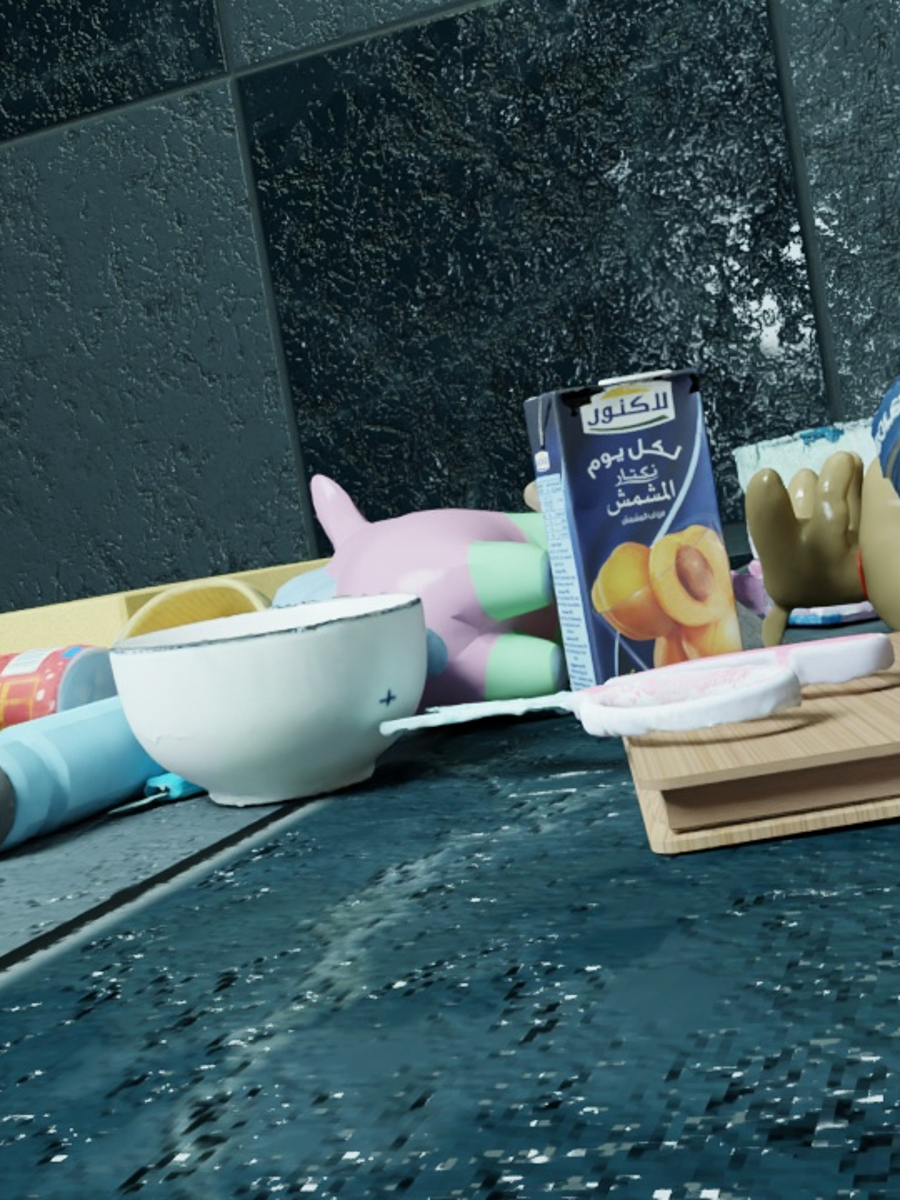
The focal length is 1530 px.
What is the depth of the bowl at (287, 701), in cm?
55.0
